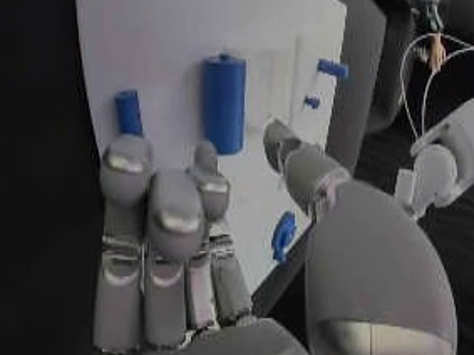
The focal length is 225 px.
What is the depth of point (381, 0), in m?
1.078
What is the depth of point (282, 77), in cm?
24.6
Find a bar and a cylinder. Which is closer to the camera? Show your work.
Bar: pixel (129, 111), depth ≈ 11.5 cm
Cylinder: pixel (225, 103), depth ≈ 15.9 cm
Depths: 11.5 < 15.9
Closer to the camera: bar
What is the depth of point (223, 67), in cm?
14.7
